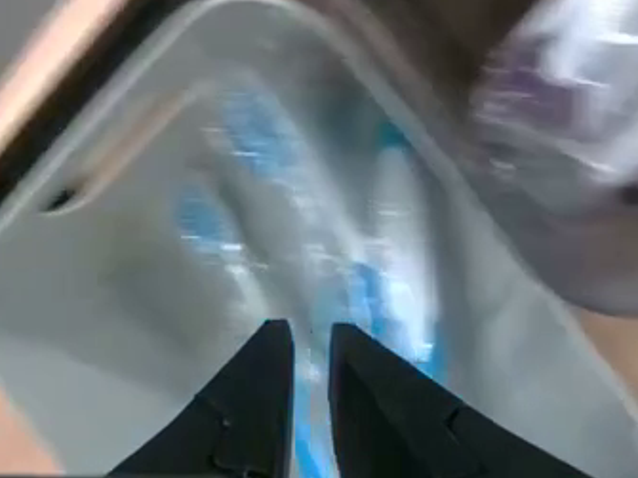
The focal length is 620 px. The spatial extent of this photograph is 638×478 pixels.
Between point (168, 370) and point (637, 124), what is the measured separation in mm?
171

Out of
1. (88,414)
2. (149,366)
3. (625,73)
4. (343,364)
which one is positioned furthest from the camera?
(149,366)

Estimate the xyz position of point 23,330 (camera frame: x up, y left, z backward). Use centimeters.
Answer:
(-2.9, 9.3, -18.5)

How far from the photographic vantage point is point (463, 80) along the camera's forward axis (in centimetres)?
19.5

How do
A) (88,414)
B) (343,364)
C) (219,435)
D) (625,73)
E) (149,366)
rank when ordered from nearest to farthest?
(219,435) → (343,364) → (625,73) → (88,414) → (149,366)

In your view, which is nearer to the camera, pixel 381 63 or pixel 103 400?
pixel 381 63

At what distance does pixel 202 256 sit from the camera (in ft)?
0.756

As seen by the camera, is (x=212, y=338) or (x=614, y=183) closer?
(x=614, y=183)

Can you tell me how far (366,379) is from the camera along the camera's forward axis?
3.23 inches

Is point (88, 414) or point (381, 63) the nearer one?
point (381, 63)

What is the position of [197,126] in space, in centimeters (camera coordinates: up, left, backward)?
(3.4, 3.8, -18.7)

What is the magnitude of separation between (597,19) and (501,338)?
110mm

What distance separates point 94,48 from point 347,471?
19.0cm

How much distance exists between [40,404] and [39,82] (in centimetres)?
12.7

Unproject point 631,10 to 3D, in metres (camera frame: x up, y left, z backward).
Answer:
(0.046, -0.062, -0.132)

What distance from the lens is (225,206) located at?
217 millimetres

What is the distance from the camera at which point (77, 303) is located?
208mm

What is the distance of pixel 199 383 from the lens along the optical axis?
23.9 centimetres

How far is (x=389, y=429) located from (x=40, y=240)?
14.6cm

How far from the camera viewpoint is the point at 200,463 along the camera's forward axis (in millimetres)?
59

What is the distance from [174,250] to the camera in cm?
23.4

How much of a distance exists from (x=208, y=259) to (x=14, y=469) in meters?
0.171

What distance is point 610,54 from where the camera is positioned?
13.5cm
